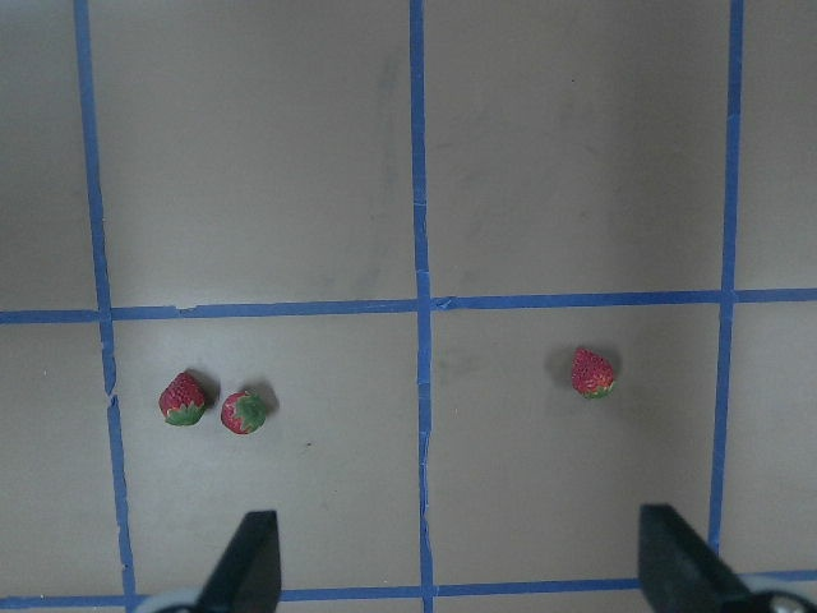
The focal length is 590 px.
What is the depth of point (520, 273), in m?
0.456
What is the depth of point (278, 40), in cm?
42.9
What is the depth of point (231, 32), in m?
0.428
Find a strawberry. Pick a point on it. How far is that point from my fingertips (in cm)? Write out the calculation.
Where the fingertips would meet: pixel (455, 521), depth ≈ 16.0 cm
Strawberry: pixel (594, 377), depth ≈ 43.8 cm
Forward = object depth − fingertip depth = 43.8 − 16.0 = 27.8 cm
Right of the fingertips ≈ 12.4 cm
Down from the fingertips ≈ -0.7 cm
Straight-line distance = √(forward² + right² + down²) = √(27.8² + 12.4² + (-0.7)²) = 30.4 cm
